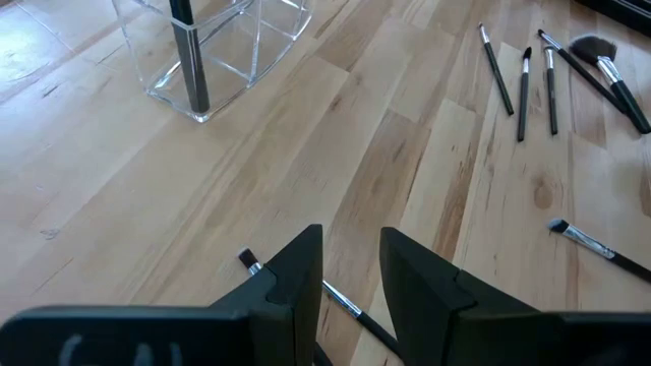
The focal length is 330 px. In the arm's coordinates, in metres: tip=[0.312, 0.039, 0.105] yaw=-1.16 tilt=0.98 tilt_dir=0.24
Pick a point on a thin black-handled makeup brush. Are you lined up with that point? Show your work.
Thin black-handled makeup brush: at (482, 29)
Where the gripper would land, going straight down: (304, 315)
Error right in the image ≈ 0.196 m
Error up in the image ≈ 0.328 m
Image right, in the arm's axes = (cos(yaw), sin(yaw)) = (cos(-1.16), sin(-1.16)) = (0.399, -0.917)
Image up, in the arm's axes = (-sin(yaw), cos(yaw)) = (0.917, 0.399)
Move = error right × image right + error up × image up = 0.196 × (0.399, -0.917) + 0.328 × (0.917, 0.399) = (0.379, -0.049) m
New position = tip + move = (0.312, 0.039) + (0.379, -0.049) = (0.691, -0.010) m
Distance to move = √(0.379² + (-0.049)²) = 0.382 m
Lined up (within 0.02 m)? 0.382 ≥ 0.02, so no
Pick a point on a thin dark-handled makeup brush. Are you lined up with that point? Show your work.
Thin dark-handled makeup brush: at (527, 52)
Where the gripper would land, going straight down: (304, 315)
Error right in the image ≈ 0.248 m
Error up in the image ≈ 0.302 m
Image right, in the arm's axes = (cos(yaw), sin(yaw)) = (cos(-1.16), sin(-1.16)) = (0.399, -0.917)
Image up, in the arm's axes = (-sin(yaw), cos(yaw)) = (0.917, 0.399)
Move = error right × image right + error up × image up = 0.248 × (0.399, -0.917) + 0.302 × (0.917, 0.399) = (0.376, -0.107) m
New position = tip + move = (0.312, 0.039) + (0.376, -0.107) = (0.688, -0.068) m
Distance to move = √(0.376² + (-0.107)²) = 0.391 m
Lined up (within 0.02 m)? 0.391 ≥ 0.02, so no
